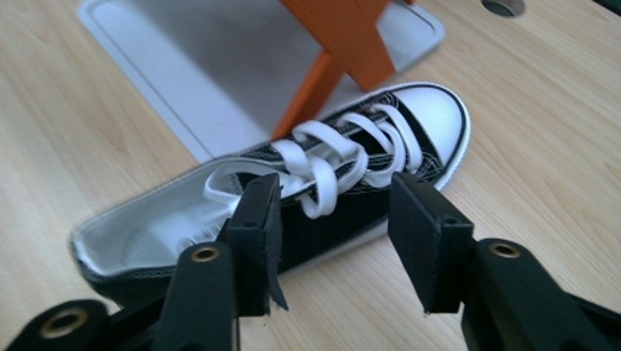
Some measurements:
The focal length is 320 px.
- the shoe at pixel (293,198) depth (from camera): 157 millimeters
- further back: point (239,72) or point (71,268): point (239,72)
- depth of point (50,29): 285 millimeters
